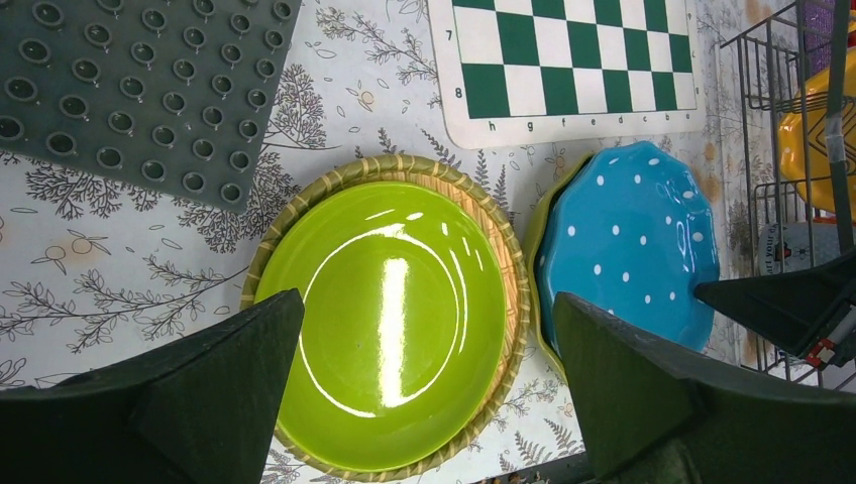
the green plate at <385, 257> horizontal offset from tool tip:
left: 2.3 cm
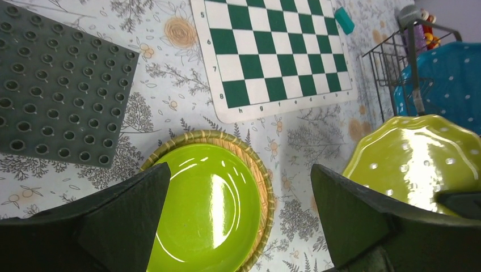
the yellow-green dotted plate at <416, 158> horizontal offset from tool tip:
right: 21.8 cm
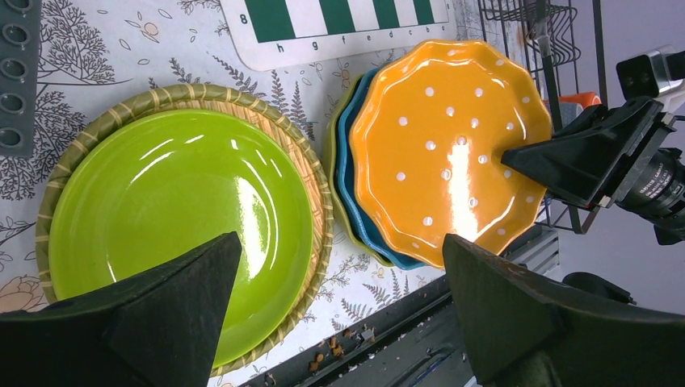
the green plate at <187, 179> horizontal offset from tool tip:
left: 9.1 cm
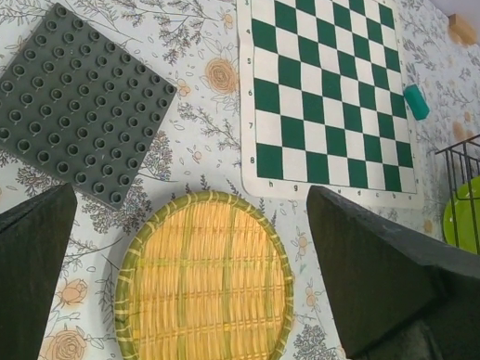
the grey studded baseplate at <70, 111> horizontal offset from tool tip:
left: 9.5 cm
